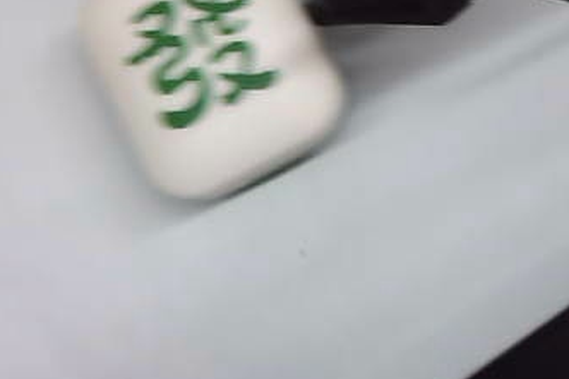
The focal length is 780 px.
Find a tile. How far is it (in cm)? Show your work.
Pixel: (209, 55)
Edge pixels: (116, 112), (306, 13)
Span in pixels = √((306 − 116)² + (112 − 13)²) = 214 px
Actual span ≈ 8.6 cm
Distance = focal length × actual span / span in pixels = 780 × 8.6 / 214 = 31.3 cm
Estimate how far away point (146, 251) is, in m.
0.341
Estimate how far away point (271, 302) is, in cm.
34.8
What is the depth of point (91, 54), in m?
0.313
